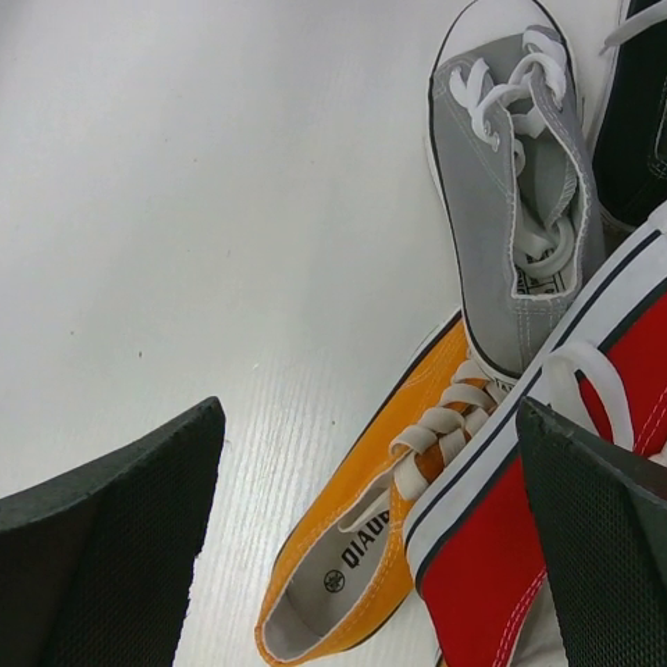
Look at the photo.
**Question:** Does a push to the left in the image carry the orange shoe seen at (341,575) toward or away from the grey shoe seen at (507,152)?
**Answer:** away from

**Question:** In a mirror-image copy of this photo, is the grey shoe seen at (507,152) to the right or left of the orange shoe seen at (341,575)?
**Answer:** left

